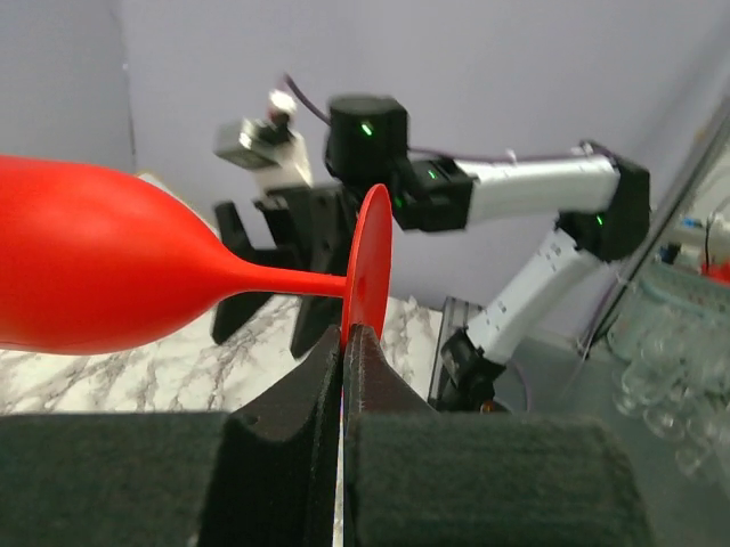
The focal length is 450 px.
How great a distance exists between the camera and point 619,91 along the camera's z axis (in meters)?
0.69

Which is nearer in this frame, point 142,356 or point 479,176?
point 479,176

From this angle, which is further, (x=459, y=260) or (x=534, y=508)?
(x=459, y=260)

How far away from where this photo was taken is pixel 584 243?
52.9cm

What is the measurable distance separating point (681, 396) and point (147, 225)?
3.147 feet

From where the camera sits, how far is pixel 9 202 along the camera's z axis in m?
0.14

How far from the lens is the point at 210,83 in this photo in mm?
853

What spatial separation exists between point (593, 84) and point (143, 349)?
0.82 meters

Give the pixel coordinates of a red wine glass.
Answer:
[91,274]

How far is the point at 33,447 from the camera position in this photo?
32 millimetres

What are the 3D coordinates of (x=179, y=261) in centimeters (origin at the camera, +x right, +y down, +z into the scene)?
(-6.7, -0.6, 15.7)

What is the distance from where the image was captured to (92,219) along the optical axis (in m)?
0.15

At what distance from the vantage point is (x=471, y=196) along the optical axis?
439 millimetres

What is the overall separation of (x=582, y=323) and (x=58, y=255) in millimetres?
933

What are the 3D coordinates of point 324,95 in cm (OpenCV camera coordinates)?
(-8.1, -33.5, 81.0)

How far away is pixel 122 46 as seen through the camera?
846 mm

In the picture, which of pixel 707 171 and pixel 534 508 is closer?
pixel 534 508

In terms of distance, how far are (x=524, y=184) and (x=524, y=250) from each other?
44.5 cm
